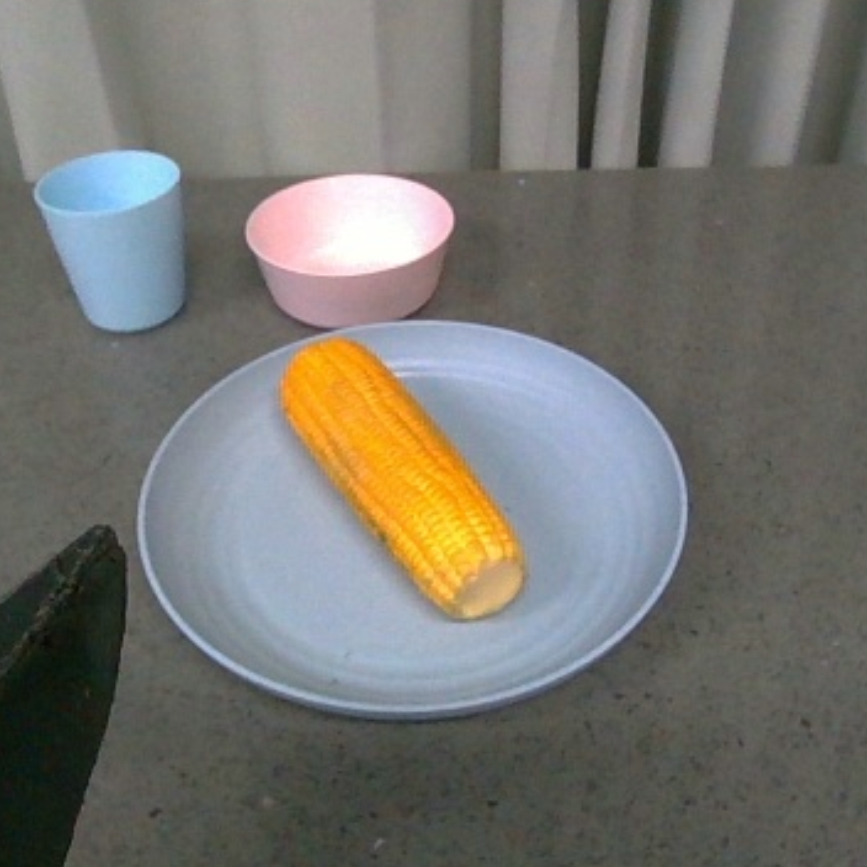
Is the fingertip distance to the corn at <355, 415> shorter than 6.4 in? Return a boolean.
false
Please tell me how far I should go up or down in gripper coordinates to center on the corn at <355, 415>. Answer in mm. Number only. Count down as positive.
166
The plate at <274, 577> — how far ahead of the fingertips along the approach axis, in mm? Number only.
215
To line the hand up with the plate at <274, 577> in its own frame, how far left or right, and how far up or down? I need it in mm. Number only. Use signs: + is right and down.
[-78, 214]
